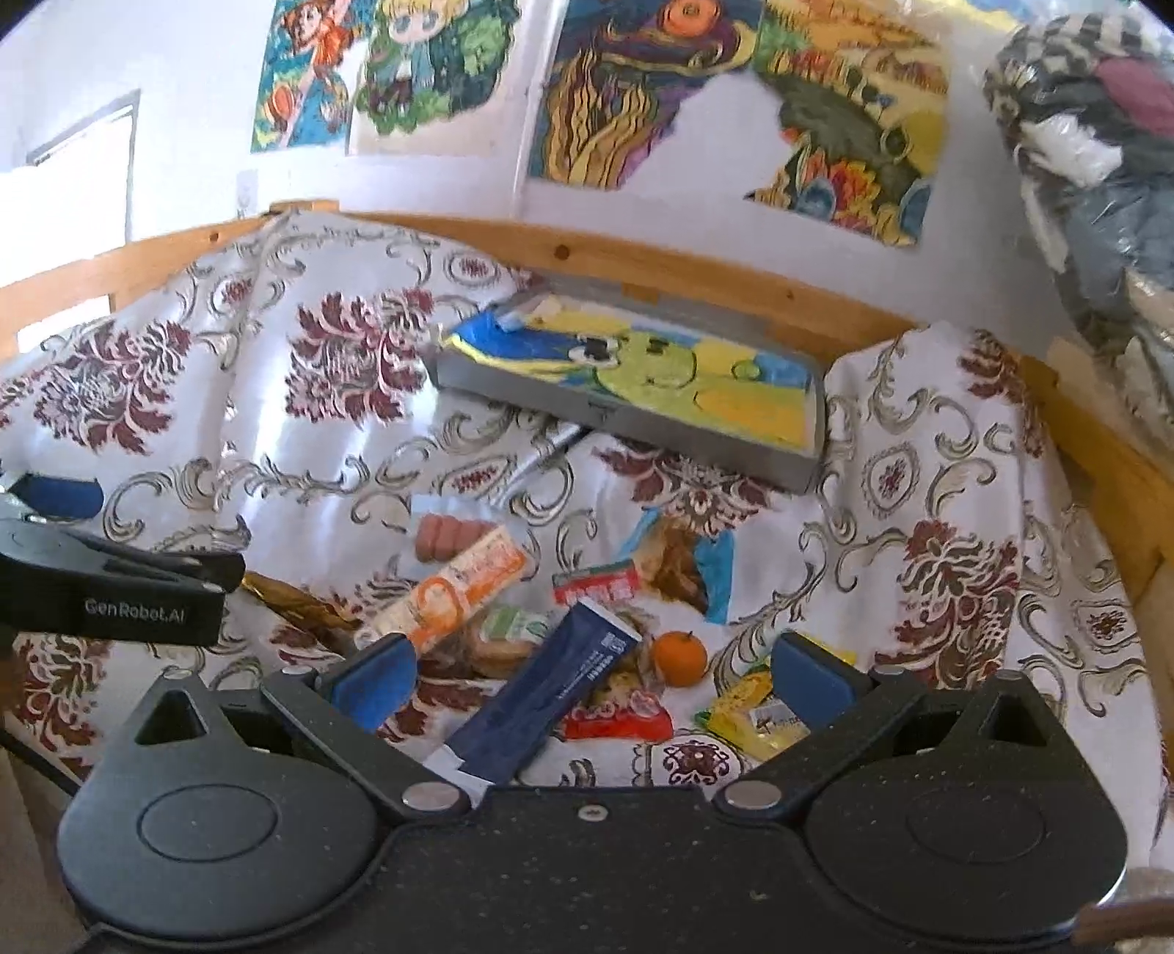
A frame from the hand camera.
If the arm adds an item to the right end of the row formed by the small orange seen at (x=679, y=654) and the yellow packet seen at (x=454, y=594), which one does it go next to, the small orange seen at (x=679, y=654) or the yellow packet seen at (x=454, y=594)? the small orange
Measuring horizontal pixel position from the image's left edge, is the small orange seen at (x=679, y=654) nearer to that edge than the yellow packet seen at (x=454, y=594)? no
